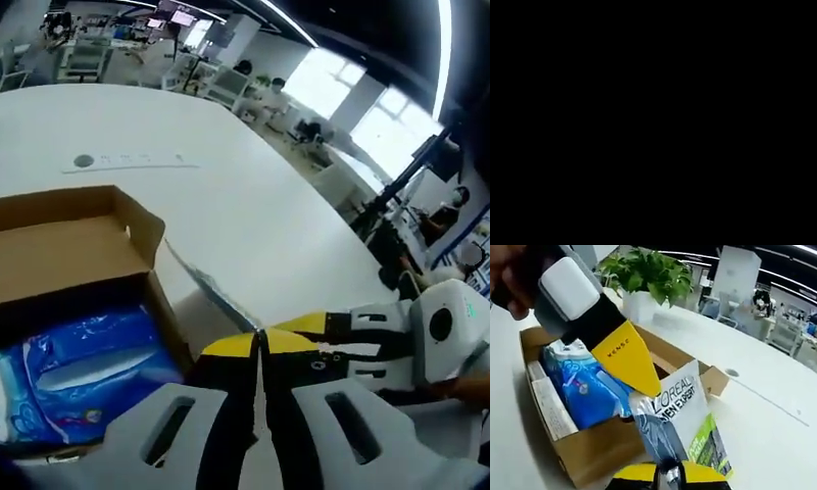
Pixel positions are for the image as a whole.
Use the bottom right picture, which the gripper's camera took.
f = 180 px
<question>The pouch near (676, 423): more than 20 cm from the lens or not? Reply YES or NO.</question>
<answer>NO</answer>
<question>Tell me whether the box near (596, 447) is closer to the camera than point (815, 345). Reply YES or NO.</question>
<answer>YES</answer>
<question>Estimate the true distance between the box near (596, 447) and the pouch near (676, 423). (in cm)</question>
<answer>~7.5 cm</answer>
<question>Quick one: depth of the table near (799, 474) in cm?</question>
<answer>~18.4 cm</answer>
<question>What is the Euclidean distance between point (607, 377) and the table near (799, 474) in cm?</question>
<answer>~34.1 cm</answer>
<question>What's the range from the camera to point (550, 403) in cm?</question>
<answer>~17.5 cm</answer>
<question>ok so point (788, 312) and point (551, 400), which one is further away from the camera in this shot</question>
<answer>Point (788, 312)</answer>
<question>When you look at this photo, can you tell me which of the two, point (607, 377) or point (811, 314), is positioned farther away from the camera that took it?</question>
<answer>Point (811, 314)</answer>
